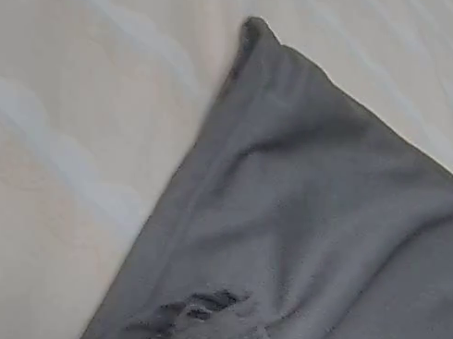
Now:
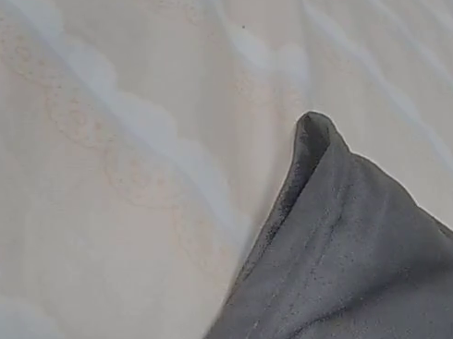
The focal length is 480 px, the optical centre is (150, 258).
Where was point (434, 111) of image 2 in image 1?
[355, 23]
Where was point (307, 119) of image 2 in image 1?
[248, 22]
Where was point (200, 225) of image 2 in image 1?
[175, 91]
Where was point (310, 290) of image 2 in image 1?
[252, 129]
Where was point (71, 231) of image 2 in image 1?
[90, 92]
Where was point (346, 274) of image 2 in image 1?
[277, 121]
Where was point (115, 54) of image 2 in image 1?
out of view
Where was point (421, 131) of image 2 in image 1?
[343, 38]
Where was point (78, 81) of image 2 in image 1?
out of view
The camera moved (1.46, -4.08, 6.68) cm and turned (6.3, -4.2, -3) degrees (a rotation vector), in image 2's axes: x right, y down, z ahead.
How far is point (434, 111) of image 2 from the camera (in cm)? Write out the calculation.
Match in image 1: (355, 23)
Lens distortion: too large to triangulate
Depth by eye ~ 24.4 cm
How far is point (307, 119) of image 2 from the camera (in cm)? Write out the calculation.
Match in image 1: (248, 22)
Lens distortion: too large to triangulate
Depth by eye ~ 16.9 cm
